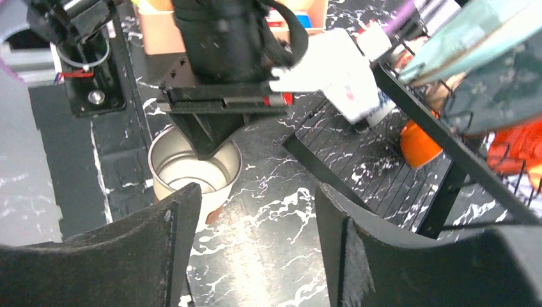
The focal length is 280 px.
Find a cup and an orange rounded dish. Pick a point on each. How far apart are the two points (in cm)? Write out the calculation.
Cup: pixel (192, 172), depth ≈ 27.6 cm
Orange rounded dish: pixel (419, 144), depth ≈ 47.1 cm
Gap in the image plane ≈ 33.4 cm
Depth gap = 47.1 - 27.6 = 19.5 cm
Total distance = √(gap in the image plane² + depth gap²) = √(33.4² + 19.5²) = 38.7 cm
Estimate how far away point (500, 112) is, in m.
0.236
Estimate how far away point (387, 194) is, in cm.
51.2
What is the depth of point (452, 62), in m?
0.228
